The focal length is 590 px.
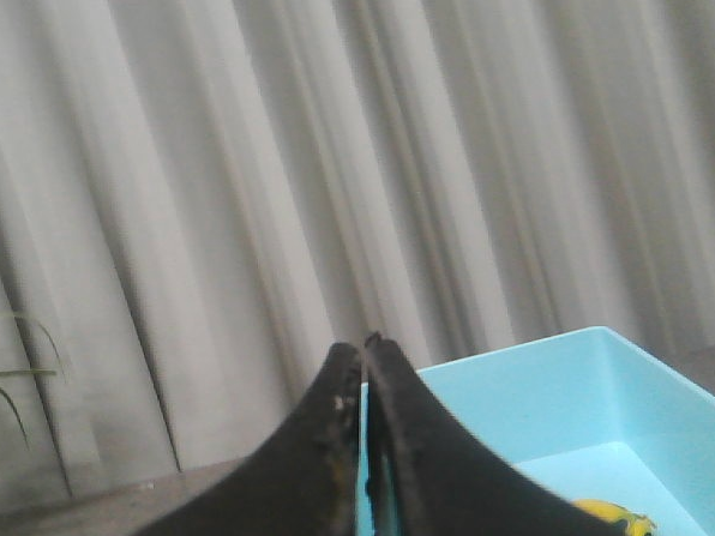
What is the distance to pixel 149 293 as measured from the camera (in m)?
0.726

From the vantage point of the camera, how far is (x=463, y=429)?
0.262 feet

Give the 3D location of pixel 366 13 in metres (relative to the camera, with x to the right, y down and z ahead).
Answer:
(0.011, -0.305, 0.701)

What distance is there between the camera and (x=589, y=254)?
0.694 metres

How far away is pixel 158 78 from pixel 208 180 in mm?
130

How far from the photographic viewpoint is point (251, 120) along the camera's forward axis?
2.296 feet

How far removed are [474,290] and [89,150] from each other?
49.3cm

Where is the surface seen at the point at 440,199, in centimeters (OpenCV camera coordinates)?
(10.0, -8.2, 70.7)

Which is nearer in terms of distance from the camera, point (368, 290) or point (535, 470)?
point (535, 470)

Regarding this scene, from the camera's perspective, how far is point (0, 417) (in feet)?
2.452

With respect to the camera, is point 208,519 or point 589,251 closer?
point 208,519

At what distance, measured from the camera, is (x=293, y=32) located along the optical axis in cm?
70.8

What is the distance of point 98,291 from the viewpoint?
28.40 inches

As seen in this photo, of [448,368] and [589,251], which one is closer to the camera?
[448,368]

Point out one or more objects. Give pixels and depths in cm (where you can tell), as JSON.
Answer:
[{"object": "green plant leaf", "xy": [8, 373], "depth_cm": 72.5}, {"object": "yellow beetle", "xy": [632, 530]}, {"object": "blue box", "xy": [575, 401], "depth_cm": 51.4}]

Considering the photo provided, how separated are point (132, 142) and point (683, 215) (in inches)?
25.38

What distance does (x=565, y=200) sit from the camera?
2.282ft

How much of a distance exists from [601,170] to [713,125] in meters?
0.132
